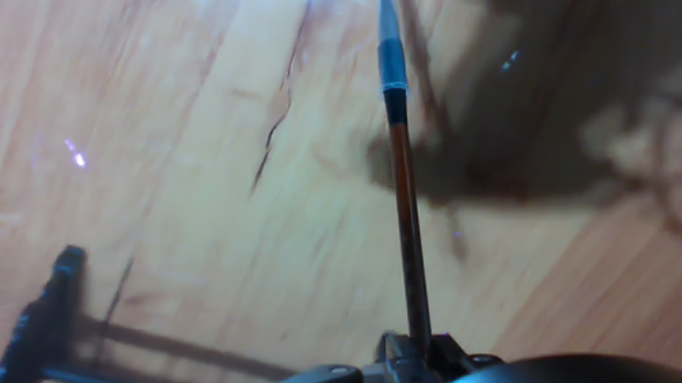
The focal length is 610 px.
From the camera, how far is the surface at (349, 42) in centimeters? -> 39 centimeters
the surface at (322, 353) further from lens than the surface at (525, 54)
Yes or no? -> Yes
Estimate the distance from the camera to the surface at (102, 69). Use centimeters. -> 39 centimeters
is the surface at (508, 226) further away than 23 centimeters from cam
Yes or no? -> Yes
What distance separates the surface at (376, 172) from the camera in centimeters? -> 42 centimeters
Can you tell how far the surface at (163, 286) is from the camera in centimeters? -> 45 centimeters
